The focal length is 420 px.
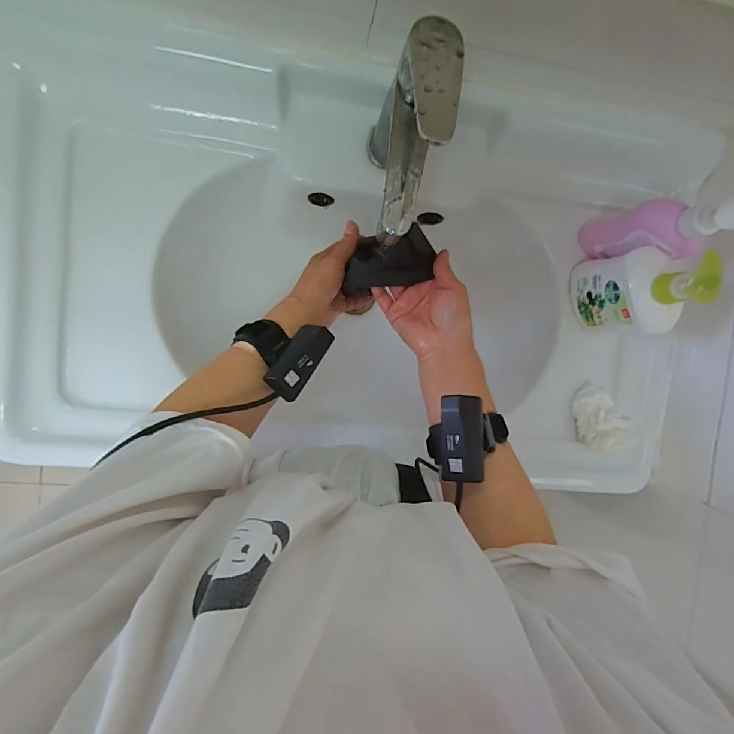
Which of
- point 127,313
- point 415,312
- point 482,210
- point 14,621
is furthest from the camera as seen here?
point 482,210

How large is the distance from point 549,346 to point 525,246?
5.29 inches

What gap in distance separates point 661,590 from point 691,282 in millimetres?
383

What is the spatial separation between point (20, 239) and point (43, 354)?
12.0 cm

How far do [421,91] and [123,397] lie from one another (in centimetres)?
44.0

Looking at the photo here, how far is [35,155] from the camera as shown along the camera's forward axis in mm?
426

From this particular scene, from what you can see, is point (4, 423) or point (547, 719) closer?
point (547, 719)

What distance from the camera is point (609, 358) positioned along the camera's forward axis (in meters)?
0.554

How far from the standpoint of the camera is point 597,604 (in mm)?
269

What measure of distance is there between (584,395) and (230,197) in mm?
510

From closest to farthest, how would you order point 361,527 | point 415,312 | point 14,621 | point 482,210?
1. point 14,621
2. point 361,527
3. point 415,312
4. point 482,210

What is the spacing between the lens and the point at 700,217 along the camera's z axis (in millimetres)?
394

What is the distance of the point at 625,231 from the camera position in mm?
481

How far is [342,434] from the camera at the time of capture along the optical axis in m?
0.513

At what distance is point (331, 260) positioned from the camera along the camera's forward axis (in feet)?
1.416

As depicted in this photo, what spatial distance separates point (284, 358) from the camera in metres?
0.361

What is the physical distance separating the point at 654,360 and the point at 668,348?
22 millimetres

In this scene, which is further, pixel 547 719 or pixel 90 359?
pixel 90 359

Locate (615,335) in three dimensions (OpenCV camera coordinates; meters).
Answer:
(0.325, -0.041, 0.548)

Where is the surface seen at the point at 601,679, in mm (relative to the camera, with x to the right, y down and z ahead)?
(116, 154, 206)

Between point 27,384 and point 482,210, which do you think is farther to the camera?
point 482,210

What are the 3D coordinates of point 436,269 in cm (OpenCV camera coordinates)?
(7.1, -9.9, 42.9)

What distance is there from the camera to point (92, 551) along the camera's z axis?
0.213m
